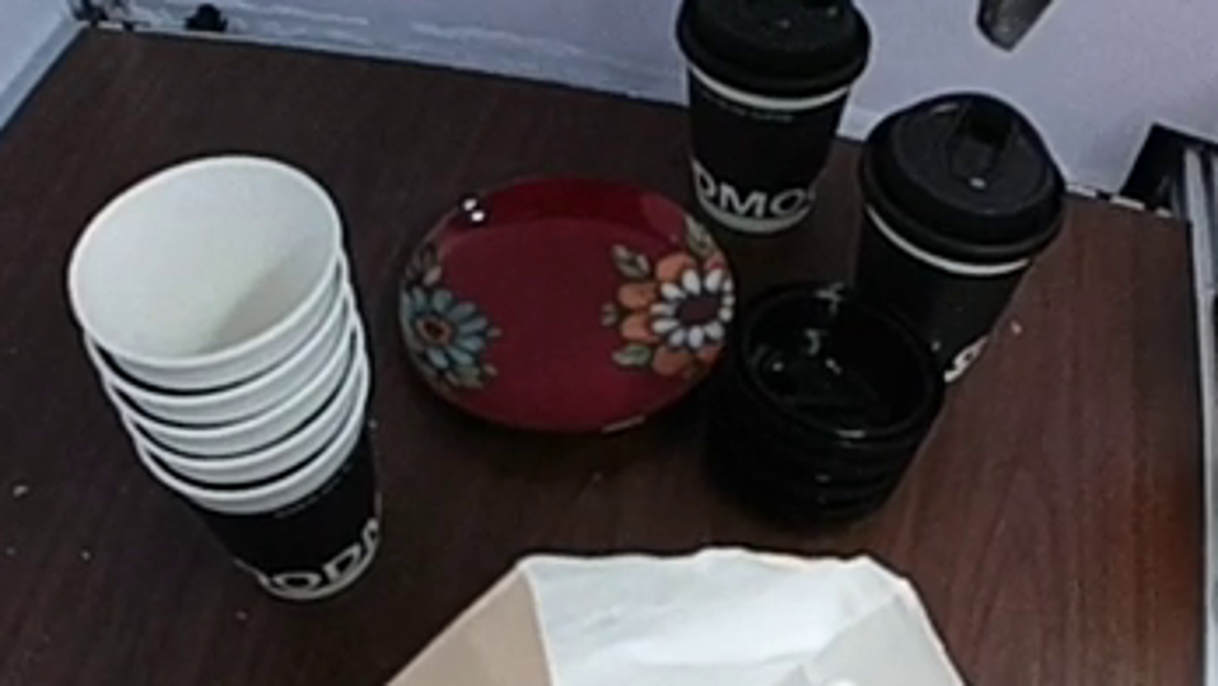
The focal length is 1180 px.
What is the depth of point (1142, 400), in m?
0.542
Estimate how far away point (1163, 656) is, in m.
0.471
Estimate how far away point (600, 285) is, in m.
0.560
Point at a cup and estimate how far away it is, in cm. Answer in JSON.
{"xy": [775, 36], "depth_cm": 48.9}
